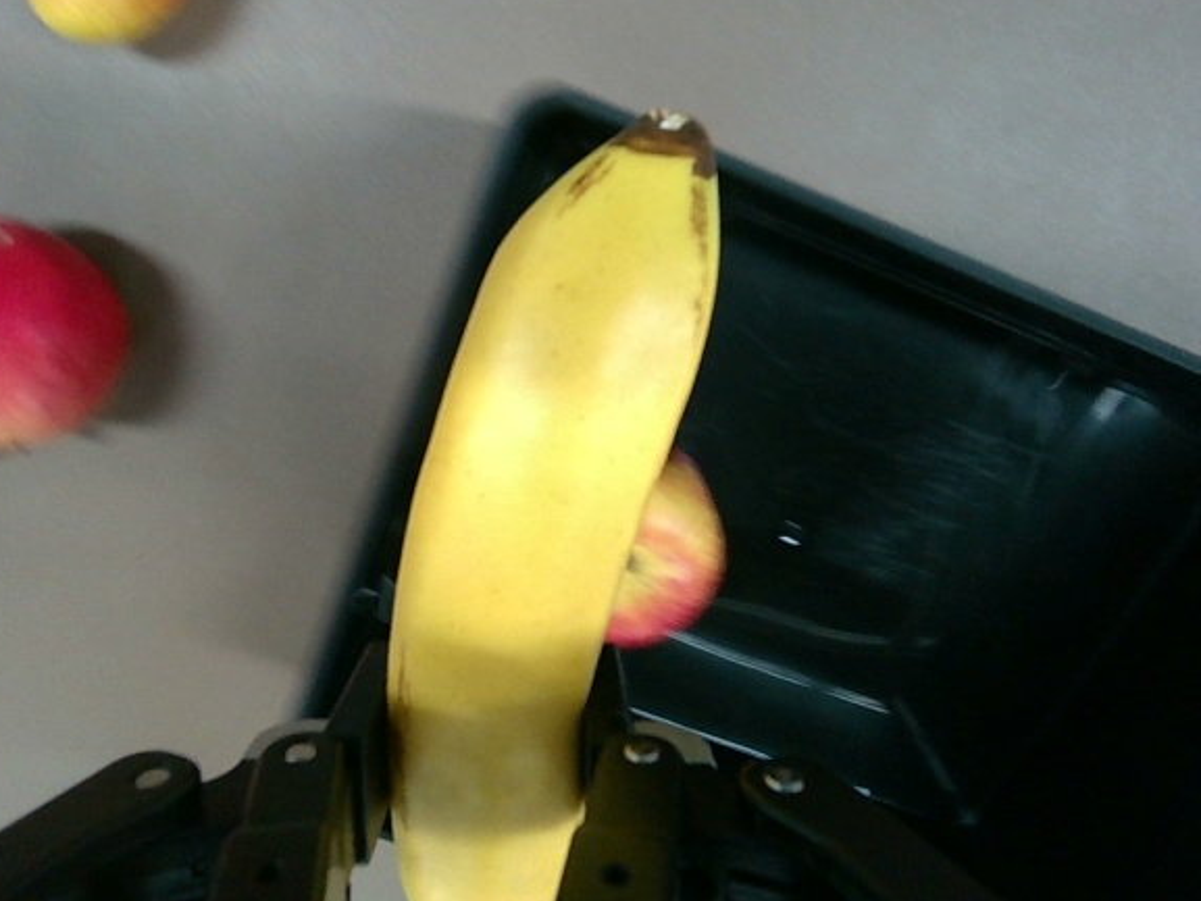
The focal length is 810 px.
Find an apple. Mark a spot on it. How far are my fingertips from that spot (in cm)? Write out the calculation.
Where the fingertips would meet: pixel (491, 717), depth ~ 16.4 cm
Apple: pixel (683, 567), depth ~ 27.3 cm
Ahead = object depth - fingertip depth = 27.3 - 16.4 = 10.9 cm
Right of the fingertips ~ 5.8 cm
Down from the fingertips ~ -1.0 cm
Straight-line distance = sqrt(ahead**2 + right**2 + down**2) = sqrt(10.9**2 + 5.8**2 + (-1.0)**2) = 12.4 cm
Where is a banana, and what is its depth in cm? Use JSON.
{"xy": [535, 508], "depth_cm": 12.2}
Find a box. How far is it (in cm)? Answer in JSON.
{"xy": [952, 446], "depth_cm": 32.4}
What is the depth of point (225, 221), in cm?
31.0
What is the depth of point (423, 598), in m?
0.130
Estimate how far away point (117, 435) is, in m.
0.342
